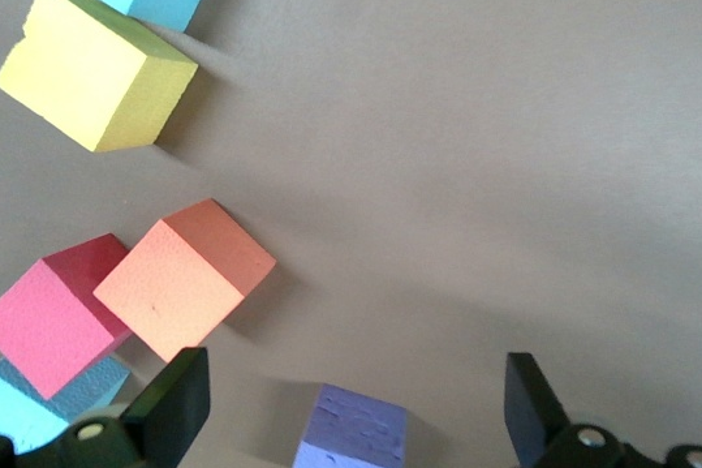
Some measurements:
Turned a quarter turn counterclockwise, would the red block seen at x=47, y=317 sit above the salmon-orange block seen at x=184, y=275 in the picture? no
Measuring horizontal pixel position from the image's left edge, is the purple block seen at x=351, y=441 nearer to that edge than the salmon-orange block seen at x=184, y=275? no
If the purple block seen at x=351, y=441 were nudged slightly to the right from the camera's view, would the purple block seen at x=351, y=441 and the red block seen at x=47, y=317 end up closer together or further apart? further apart
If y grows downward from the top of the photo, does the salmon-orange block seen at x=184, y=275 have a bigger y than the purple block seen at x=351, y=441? no
